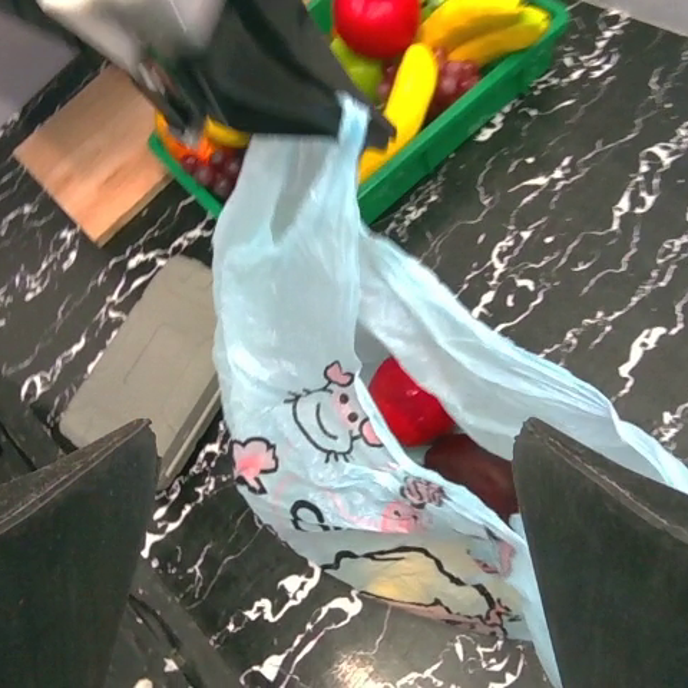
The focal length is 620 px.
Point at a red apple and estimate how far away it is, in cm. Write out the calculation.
Pixel: (384, 32)
Edge pixels: (334, 30), (417, 30)
Size in pixels = 417 - 334 = 83 px
Physical size: about 7.5 cm
Depth = focal length * physical size / size in pixels = 620 * 7.5 / 83 = 56.0 cm
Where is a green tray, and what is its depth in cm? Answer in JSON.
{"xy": [508, 79], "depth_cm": 57.2}
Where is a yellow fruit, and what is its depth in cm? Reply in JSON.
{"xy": [486, 49], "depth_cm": 57.0}
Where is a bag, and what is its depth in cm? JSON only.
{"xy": [330, 304], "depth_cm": 35.4}
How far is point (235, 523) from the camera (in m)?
0.53
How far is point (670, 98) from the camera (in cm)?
57.5
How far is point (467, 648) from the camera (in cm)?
44.5
